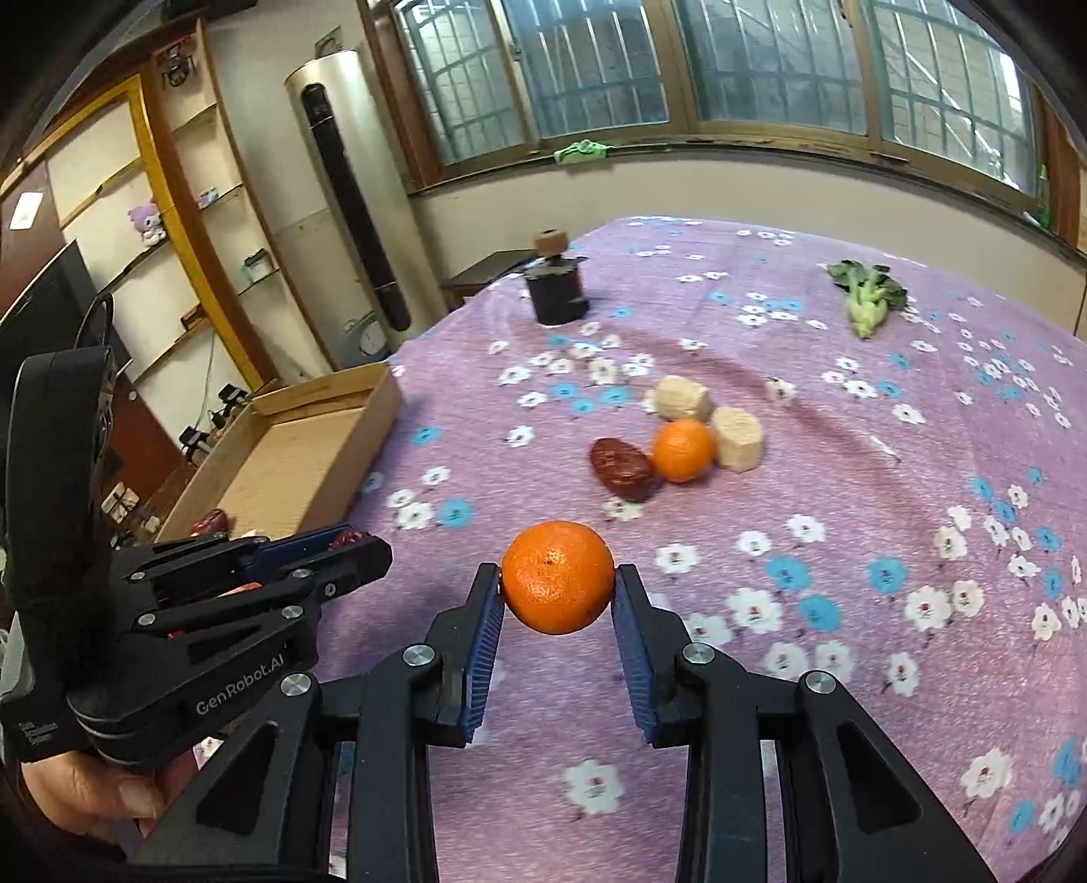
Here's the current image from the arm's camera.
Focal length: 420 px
After mirroring the image left-to-right, is the cardboard box at (289, 467) on the left or right side?
[1] right [2] left
1
To move the cardboard box at (289, 467) toward the middle of the image, do I slide it right or left?
[1] left [2] right
2
